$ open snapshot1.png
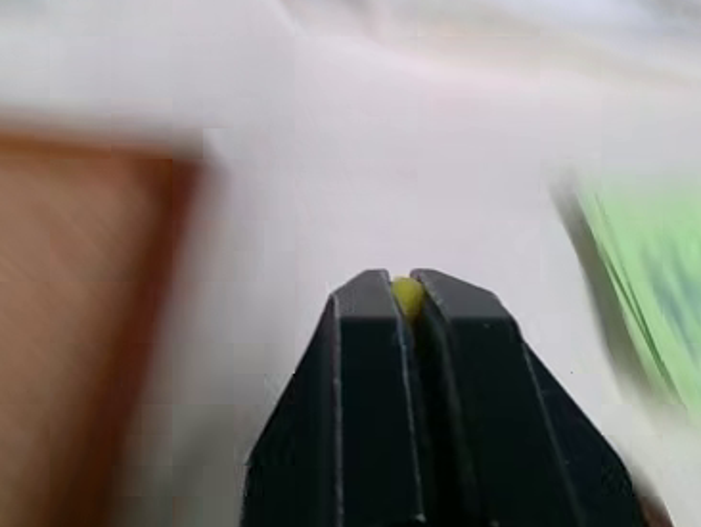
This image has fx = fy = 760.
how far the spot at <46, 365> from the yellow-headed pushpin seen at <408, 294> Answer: Just about 150 millimetres.
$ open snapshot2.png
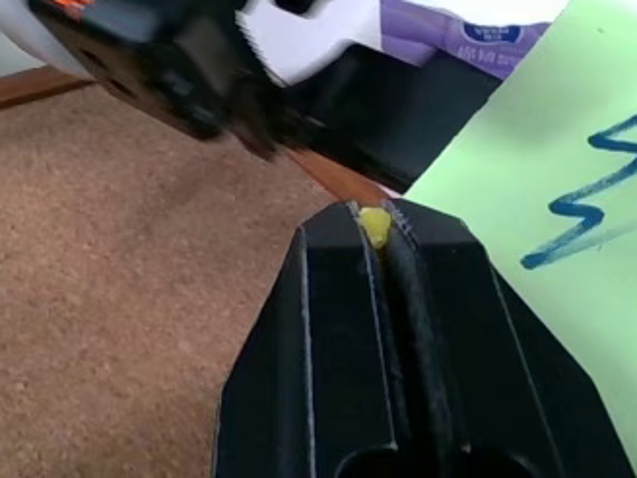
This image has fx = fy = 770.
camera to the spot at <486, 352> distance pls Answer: About 68 millimetres.
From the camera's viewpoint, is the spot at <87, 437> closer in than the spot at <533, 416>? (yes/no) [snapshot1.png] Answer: no
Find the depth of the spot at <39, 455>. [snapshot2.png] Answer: About 203 millimetres.
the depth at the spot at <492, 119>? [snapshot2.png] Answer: 128 millimetres from the camera.
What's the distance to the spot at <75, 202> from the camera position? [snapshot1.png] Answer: Roughly 246 millimetres.
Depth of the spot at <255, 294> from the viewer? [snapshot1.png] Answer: Approximately 235 millimetres.
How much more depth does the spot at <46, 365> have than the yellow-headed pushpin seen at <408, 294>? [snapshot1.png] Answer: 116 millimetres farther.
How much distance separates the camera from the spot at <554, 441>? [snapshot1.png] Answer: Its depth is about 67 millimetres.
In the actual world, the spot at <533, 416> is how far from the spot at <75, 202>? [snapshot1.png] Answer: It's about 211 millimetres.
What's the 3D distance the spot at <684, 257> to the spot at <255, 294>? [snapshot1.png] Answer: The distance is about 142 millimetres.
